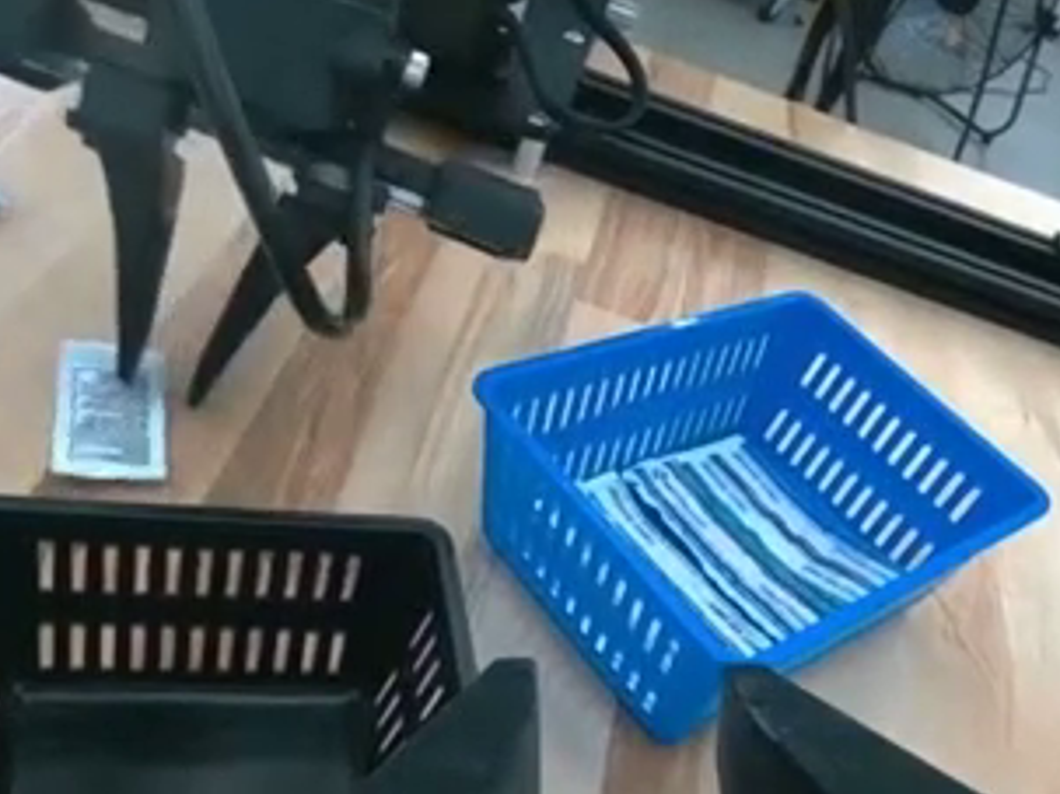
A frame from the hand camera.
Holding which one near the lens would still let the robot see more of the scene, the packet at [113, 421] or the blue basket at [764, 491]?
the packet
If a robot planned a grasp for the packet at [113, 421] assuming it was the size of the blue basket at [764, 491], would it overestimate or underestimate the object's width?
overestimate
